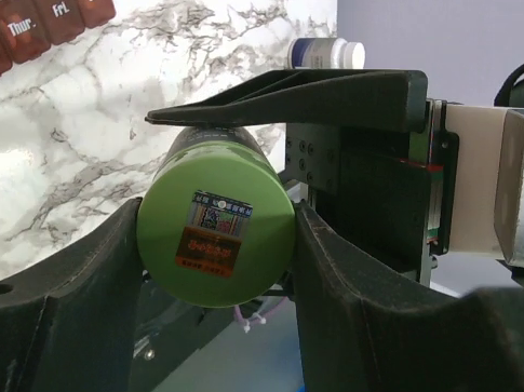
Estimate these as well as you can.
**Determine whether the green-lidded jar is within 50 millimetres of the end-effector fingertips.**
Yes

